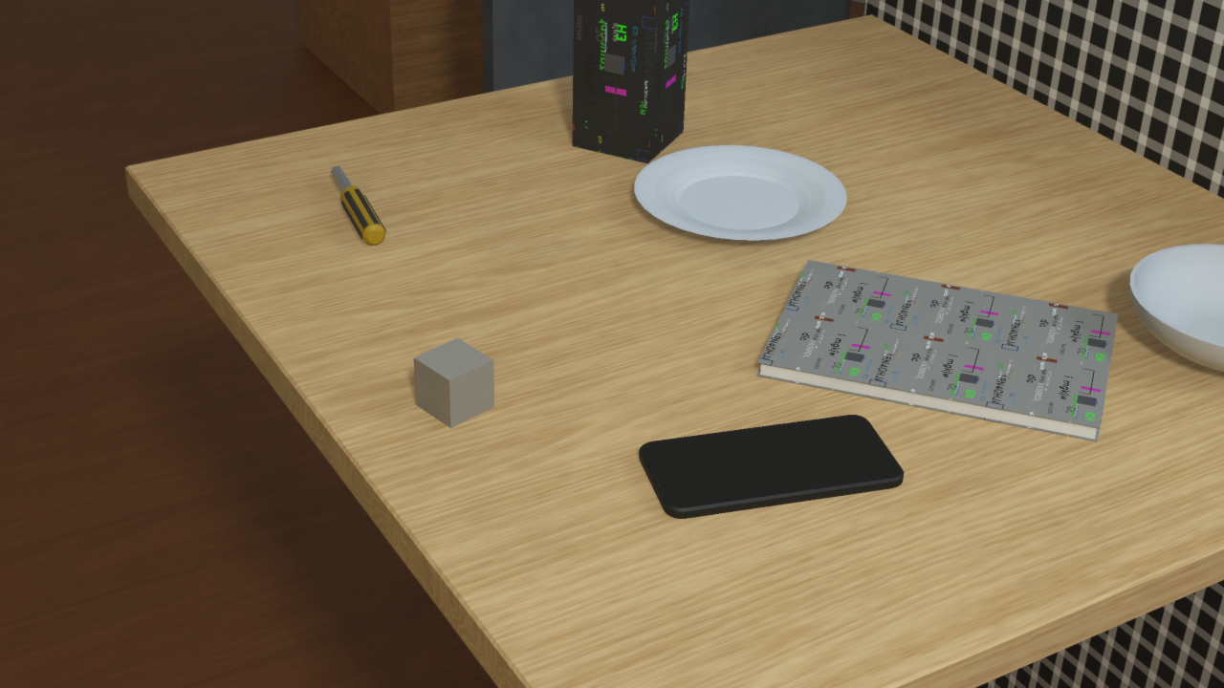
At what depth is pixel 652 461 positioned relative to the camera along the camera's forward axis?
1050mm

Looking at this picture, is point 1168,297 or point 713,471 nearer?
point 713,471

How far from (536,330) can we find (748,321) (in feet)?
0.489

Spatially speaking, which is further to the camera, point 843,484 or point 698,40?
point 698,40

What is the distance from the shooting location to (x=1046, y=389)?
1124mm

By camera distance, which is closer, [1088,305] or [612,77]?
[1088,305]

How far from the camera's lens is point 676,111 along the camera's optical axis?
4.767 ft

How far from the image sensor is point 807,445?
42.02 inches

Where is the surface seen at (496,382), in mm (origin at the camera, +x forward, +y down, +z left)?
(1136, 26, 76)

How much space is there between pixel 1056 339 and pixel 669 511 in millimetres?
333

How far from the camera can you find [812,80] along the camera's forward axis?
1.585 m

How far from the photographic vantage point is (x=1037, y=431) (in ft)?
3.614

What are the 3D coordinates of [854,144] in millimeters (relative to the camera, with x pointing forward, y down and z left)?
(1468, -170, -207)

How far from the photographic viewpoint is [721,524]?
1011 mm

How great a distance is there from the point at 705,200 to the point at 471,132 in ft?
0.761

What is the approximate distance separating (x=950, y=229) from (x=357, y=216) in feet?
1.502

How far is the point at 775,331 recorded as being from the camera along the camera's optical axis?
1.179 metres

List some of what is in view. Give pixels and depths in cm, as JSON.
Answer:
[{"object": "book", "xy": [945, 349], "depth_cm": 116.4}, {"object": "phone", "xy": [769, 465], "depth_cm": 104.8}]
